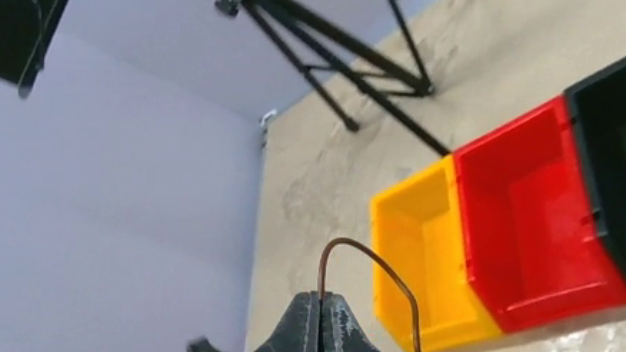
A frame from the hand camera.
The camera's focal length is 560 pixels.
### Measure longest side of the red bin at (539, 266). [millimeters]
181 mm

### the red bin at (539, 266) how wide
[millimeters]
116 mm

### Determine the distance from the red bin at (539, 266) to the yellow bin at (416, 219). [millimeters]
169 mm

